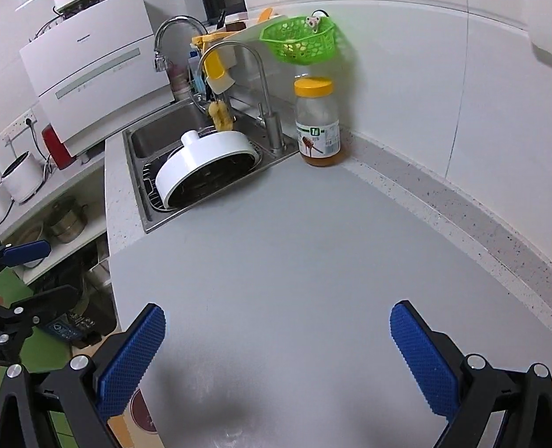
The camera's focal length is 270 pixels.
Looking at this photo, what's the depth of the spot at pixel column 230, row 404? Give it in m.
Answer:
0.27 metres.
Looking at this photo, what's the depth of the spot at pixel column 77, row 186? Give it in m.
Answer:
1.26 metres.
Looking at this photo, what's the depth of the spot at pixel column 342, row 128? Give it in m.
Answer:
0.54 metres.
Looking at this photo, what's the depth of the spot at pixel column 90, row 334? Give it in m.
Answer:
1.18 metres.
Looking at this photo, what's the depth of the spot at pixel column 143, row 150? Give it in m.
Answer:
1.01 metres.
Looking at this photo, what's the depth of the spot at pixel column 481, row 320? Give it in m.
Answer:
0.27 metres.
